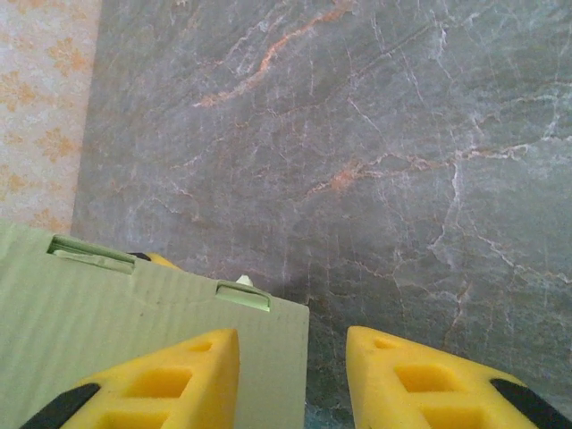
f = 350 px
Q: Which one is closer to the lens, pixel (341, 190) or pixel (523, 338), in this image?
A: pixel (523, 338)
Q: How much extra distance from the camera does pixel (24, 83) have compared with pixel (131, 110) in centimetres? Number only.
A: 10.1
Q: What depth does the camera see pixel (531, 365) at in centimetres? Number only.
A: 12.9
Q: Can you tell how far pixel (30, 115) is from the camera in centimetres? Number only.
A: 54.4
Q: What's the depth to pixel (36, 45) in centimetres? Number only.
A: 52.6
